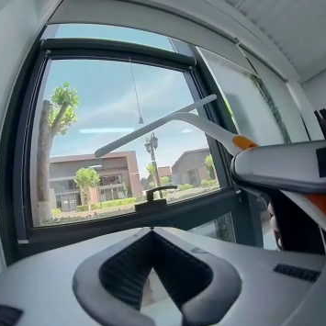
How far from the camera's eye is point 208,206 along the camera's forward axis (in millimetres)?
549

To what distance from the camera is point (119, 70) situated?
0.649 metres

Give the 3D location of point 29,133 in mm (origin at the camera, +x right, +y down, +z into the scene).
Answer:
(-439, -97, 335)

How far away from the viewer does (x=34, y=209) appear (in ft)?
1.032

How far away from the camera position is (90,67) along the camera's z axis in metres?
0.577

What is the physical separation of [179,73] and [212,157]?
0.624 m

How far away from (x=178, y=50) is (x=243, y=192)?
38.83 inches

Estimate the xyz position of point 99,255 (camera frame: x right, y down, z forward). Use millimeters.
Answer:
(-33, 50, 62)

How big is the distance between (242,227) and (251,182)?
73.2 centimetres

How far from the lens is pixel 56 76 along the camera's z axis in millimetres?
493

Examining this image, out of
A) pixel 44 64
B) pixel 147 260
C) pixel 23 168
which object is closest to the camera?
pixel 147 260

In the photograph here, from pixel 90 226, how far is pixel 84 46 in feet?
2.441

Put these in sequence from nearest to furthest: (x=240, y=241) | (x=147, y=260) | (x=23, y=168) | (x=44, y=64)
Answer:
(x=147, y=260) → (x=23, y=168) → (x=44, y=64) → (x=240, y=241)

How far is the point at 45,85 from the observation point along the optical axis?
45.7 centimetres

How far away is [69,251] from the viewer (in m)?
0.062

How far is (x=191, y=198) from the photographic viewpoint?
1.756ft

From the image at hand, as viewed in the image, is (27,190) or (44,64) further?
(44,64)

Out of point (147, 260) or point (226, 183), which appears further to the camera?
point (226, 183)

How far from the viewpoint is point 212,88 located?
27.69 inches

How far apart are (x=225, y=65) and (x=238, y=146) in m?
2.011

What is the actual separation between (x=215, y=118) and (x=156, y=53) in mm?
465

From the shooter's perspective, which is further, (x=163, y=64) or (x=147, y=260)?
(x=163, y=64)

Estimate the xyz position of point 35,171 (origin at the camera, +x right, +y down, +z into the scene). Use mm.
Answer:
(-426, 30, 354)
